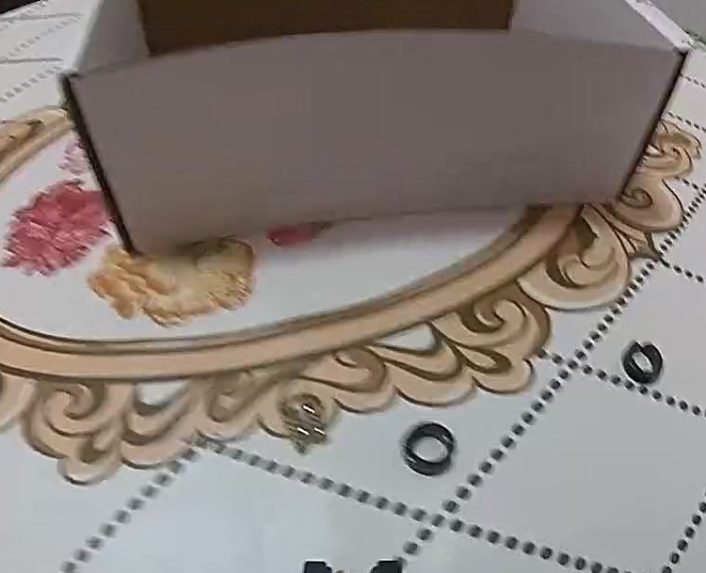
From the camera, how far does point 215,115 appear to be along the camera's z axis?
14.7 centimetres

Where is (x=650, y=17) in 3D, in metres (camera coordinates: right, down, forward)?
(0.097, -0.097, 0.161)

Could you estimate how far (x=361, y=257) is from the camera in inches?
7.07

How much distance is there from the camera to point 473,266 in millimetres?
179

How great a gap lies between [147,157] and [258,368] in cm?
6.7

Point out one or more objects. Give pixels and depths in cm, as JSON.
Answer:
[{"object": "open white cardboard box", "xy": [361, 136], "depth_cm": 16.2}]

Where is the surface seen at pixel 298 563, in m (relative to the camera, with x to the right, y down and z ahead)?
(-0.013, 0.064, 0.122)

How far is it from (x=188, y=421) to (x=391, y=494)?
0.06m

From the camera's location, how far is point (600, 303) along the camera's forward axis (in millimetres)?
173

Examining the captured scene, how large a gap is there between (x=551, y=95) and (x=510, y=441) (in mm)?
101

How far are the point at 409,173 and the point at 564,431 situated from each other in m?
0.09

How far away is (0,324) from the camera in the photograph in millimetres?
164

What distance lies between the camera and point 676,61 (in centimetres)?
15.1

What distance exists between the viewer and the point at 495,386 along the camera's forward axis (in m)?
0.15

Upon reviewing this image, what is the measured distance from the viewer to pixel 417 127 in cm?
16.4

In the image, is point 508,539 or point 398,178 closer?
point 508,539

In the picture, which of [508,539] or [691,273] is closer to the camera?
[508,539]
